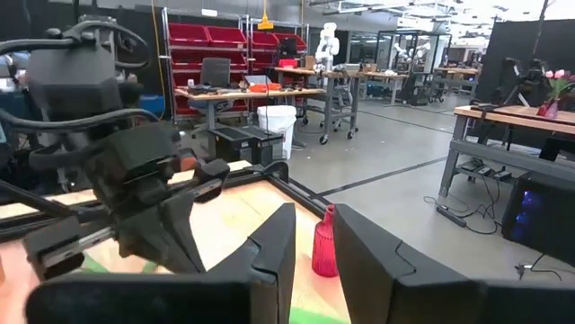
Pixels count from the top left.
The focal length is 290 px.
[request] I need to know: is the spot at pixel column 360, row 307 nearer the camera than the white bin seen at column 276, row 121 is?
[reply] Yes
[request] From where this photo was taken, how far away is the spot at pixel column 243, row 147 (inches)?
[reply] 97.7 inches
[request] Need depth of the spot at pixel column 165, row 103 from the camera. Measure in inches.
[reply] 170.0 inches
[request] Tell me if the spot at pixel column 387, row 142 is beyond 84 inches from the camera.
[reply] Yes
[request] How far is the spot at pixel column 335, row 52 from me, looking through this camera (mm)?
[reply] 3856 millimetres
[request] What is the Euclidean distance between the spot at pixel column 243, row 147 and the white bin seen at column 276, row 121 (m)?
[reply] 0.799 metres
